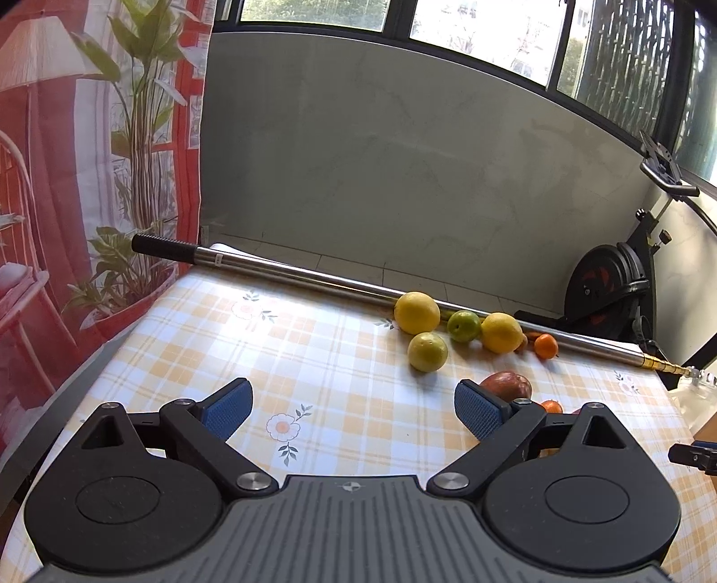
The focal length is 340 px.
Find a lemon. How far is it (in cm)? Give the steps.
Location: (416, 314)
Opposite edges: (394, 317), (438, 308)
Apparent size = √((438 − 394)² + (317 − 308)²) = 45 px
Real size ≈ 6.0 cm
Distance = focal length × real size ÷ apparent size = 340 × 6.0 ÷ 45 = 45.3 cm
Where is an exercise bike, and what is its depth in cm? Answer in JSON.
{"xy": [611, 286], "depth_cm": 106.7}
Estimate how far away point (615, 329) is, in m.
1.005
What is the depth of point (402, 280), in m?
1.527
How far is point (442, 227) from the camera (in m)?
1.432
